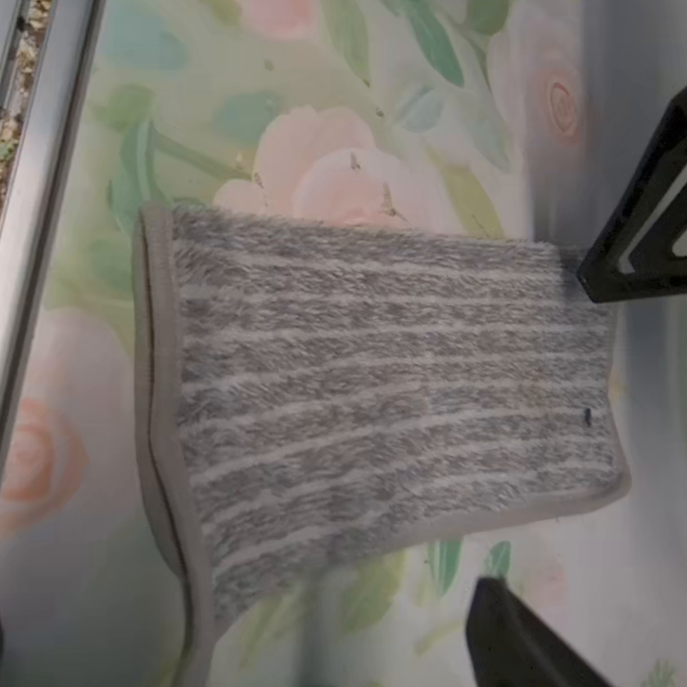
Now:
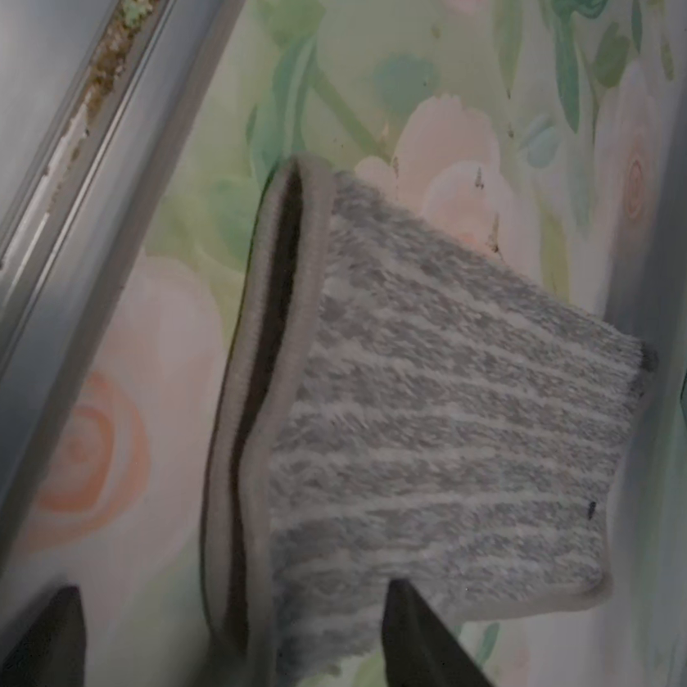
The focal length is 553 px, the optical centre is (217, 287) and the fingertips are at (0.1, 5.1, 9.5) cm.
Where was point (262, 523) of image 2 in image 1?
[180, 482]
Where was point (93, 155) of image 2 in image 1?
out of view
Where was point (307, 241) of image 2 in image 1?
[154, 266]
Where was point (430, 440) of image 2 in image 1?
[339, 388]
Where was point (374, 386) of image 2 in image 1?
[264, 356]
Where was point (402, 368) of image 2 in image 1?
[292, 336]
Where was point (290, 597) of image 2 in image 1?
[226, 533]
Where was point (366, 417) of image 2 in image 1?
[263, 381]
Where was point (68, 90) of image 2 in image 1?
out of view
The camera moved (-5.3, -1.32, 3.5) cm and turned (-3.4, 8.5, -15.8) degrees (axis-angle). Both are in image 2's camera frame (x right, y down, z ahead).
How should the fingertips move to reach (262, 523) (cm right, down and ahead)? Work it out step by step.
Same point in image 1: (180, 482)
Lens distortion: small
Without the rotation = (180, 482) rotated by (3.4, -8.5, 15.8) degrees = (50, 422)
Shift in x = 50 - 262 = -212 px
Pixels from centre = 50 - 217 = -167 px
Depth = (focal length × move right - pixels from centre × move ahead) / shift = (553 × (-5.3) - (-167) × 3.5) / (-212) = (-2930.9 - (-584.5)) / (-212) = -2346.4 / (-212) = 11.1 cm
Right of the camera ≈ 0.9 cm
Down from the camera ≈ 4.4 cm
Offset = (right, down, depth) - fingertips = (0.9, 4.4, 11.1) - (0.1, 5.1, 9.5) = (0.8, -0.7, 1.6) cm
Is that point where the fingertips would close? no
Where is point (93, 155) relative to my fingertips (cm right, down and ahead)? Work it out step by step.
Same point in image 1: out of view, so can't triangulate
Depth by eye ≈ 9.9 cm
Right of the camera ≈ -2.2 cm
Down from the camera ≈ -2.2 cm
Offset = (right, down, depth) - fingertips = (-2.2, -2.2, 9.9) - (0.1, 5.1, 9.5) = (-2.3, -7.3, 0.4) cm
Is that point where the fingertips would close? no
